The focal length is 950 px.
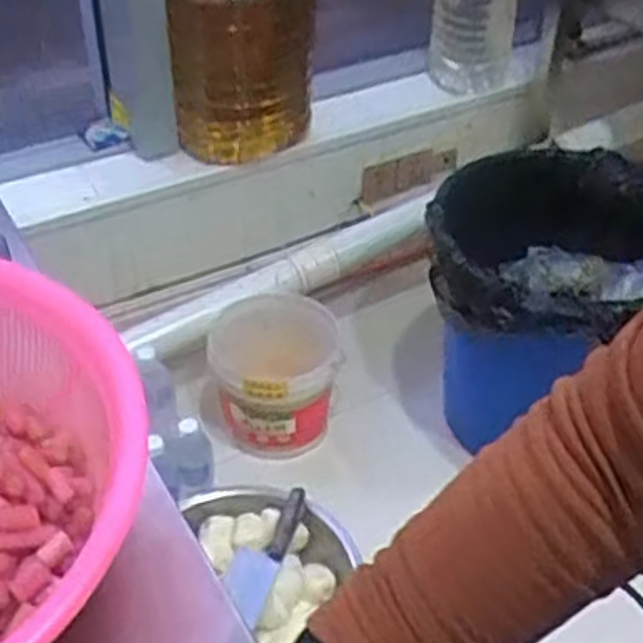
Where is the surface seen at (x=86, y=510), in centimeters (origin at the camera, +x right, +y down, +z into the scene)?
(-14.3, 11.4, 57.5)

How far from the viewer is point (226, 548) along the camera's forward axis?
1.487 m

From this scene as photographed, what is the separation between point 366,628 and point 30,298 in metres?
0.367

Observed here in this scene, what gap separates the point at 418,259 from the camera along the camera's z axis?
211.5cm

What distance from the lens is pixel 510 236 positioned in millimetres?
1729

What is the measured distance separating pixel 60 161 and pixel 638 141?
1.267 metres

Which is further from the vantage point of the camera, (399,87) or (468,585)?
(399,87)

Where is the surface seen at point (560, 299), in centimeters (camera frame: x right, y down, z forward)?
(33.6, -3.1, 133.7)

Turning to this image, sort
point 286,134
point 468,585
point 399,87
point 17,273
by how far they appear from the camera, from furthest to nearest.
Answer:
point 399,87 > point 286,134 > point 17,273 > point 468,585

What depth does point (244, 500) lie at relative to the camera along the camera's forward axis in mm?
1587

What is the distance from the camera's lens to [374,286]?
2.066 metres

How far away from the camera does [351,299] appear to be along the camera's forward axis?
79.94 inches

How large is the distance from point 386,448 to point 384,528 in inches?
6.18

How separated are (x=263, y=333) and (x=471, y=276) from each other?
1.753ft

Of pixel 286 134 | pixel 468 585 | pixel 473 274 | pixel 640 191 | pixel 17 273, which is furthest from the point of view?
pixel 286 134

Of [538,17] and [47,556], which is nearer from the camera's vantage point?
[47,556]

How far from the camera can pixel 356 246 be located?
1929mm

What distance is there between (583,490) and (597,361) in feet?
0.172

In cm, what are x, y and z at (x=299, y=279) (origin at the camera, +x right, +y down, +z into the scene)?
(-4.3, -8.3, 187.0)

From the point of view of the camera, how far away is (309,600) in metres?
1.503

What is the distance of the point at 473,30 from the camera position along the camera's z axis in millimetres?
1866

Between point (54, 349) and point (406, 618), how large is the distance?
1.145 feet

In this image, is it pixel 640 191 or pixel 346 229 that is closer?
pixel 640 191
